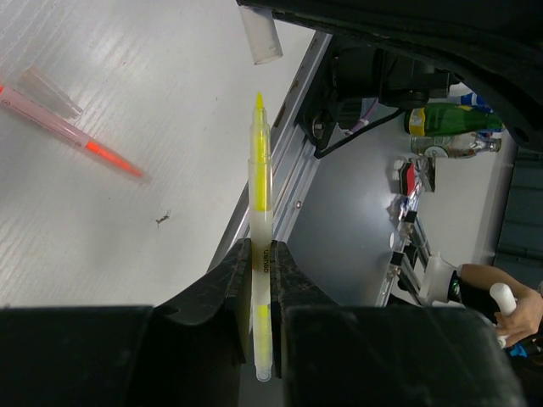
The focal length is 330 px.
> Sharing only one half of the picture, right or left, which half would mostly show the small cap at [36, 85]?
left
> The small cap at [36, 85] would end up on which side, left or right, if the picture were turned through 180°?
right
